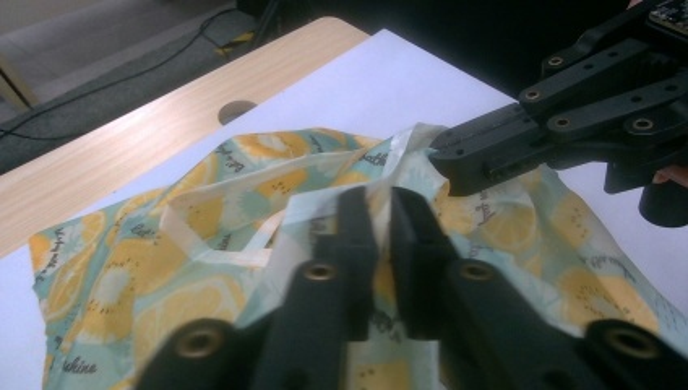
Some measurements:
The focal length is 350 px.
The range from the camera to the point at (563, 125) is 129 mm.
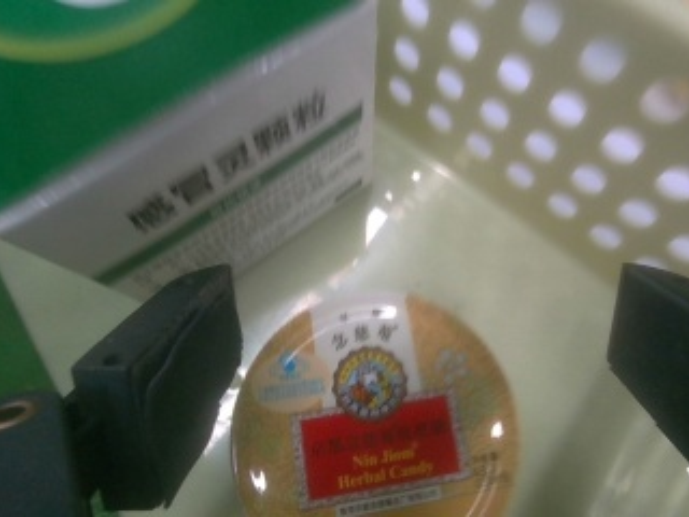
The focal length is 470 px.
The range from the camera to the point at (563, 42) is 96 mm.
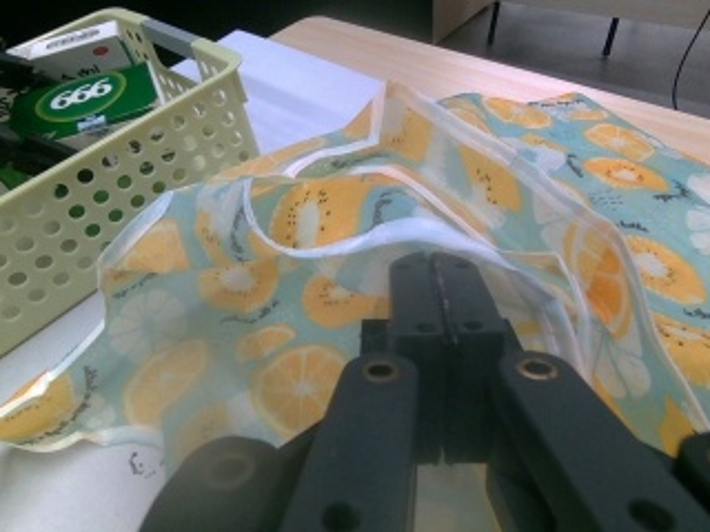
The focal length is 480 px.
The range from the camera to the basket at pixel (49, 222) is 269 mm.
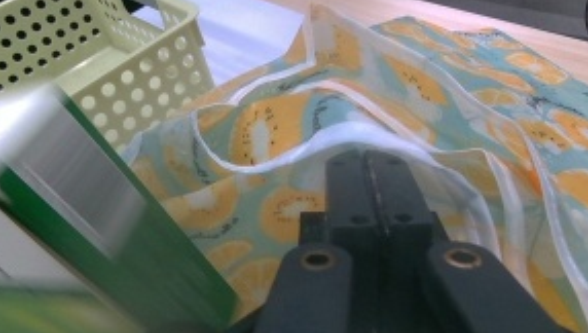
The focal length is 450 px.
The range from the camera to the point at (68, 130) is 102 mm.
